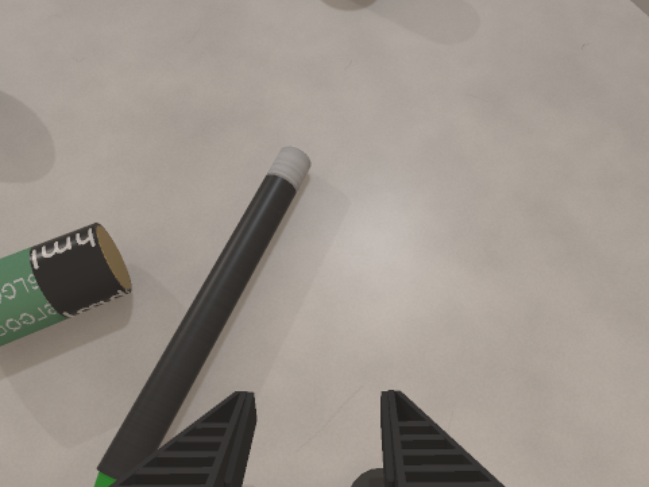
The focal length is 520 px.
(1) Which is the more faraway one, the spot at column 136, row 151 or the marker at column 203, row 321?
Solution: The spot at column 136, row 151 is deeper.
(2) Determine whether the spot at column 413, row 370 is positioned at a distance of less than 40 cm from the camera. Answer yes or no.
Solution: yes
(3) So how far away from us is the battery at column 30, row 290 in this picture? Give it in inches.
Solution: Maybe 6.5 in.
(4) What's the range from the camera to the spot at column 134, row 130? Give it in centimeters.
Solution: Roughly 22.3 cm.
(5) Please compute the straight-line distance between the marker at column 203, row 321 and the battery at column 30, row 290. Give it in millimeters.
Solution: Close to 52 mm.
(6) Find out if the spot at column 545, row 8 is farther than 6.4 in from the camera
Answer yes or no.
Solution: yes
